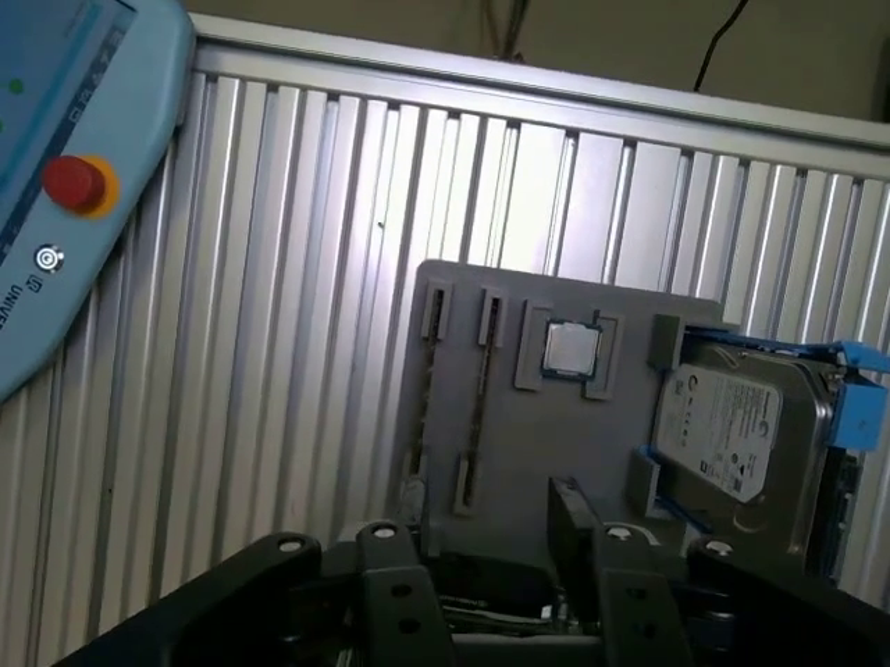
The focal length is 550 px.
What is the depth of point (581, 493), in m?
0.143
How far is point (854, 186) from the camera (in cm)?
36.9
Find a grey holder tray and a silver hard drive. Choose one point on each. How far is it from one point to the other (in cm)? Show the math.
Grey holder tray: at (543, 431), depth ≈ 36.8 cm
Silver hard drive: at (736, 431), depth ≈ 27.6 cm
Gap in the image plane ≈ 8.4 cm
Depth gap = 36.8 − 27.6 = 9.2 cm
Total distance = √(gap in the image plane² + depth gap²) = √(8.4² + 9.2²) = 12.5 cm
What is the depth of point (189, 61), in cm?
33.3
